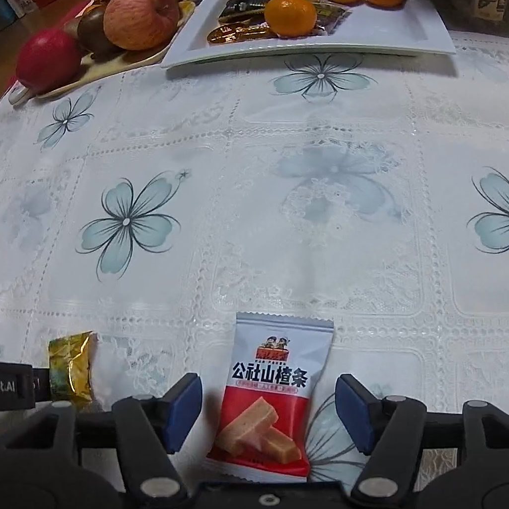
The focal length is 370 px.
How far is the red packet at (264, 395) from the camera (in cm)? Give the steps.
Real span ≈ 3.9 cm
Endpoints: (225, 389), (309, 403)
Apparent span = √((309 - 225)² + (403 - 389)²) = 85 px
Depth = focal length · real span / apparent span = 370 · 3.9 / 85 = 17.0 cm
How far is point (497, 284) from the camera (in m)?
0.169
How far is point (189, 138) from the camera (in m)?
0.247
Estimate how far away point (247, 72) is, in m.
0.269
